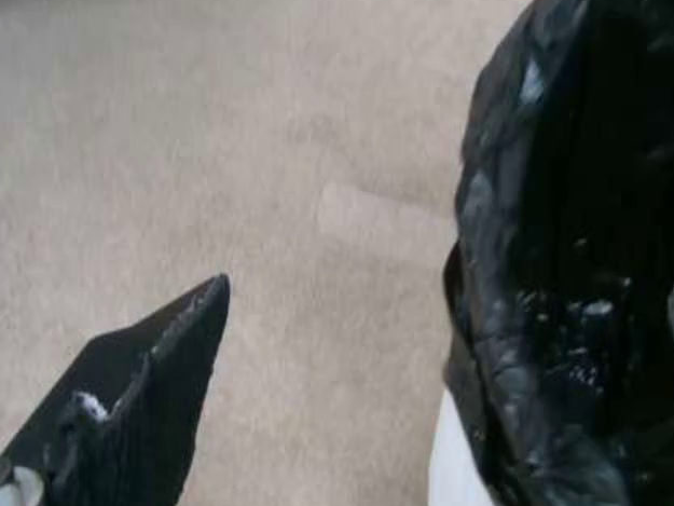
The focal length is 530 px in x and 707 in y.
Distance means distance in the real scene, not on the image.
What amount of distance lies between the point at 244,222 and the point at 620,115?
306 millimetres

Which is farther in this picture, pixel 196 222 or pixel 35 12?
pixel 35 12

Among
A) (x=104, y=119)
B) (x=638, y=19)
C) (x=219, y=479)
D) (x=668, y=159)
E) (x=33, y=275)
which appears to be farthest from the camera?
(x=104, y=119)

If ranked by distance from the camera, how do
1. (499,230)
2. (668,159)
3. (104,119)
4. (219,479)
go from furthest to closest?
(104,119) > (219,479) > (668,159) > (499,230)

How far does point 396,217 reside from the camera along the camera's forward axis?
0.475m

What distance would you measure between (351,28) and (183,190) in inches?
9.00

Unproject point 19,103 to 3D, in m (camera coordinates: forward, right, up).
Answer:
(0.522, -0.288, 0.102)

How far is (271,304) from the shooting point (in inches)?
16.98

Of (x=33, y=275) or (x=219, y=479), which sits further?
(x=33, y=275)

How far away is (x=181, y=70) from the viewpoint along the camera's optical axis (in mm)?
547

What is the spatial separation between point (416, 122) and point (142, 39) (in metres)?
0.283

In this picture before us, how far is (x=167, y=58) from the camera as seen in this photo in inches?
21.78

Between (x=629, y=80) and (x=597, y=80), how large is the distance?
0.020 m

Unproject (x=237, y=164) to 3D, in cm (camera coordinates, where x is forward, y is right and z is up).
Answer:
(49.5, -8.8, 5.9)

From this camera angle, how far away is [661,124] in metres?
0.262

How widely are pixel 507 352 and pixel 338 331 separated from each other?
0.289 metres

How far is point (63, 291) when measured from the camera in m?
0.434

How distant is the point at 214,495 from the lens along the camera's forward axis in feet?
1.190

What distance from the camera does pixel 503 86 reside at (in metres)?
0.185

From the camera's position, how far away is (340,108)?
0.531m

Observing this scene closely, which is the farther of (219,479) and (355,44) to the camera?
(355,44)

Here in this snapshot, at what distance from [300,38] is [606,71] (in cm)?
38.8

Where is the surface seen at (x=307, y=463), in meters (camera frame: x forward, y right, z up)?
(0.373, -0.020, -0.113)
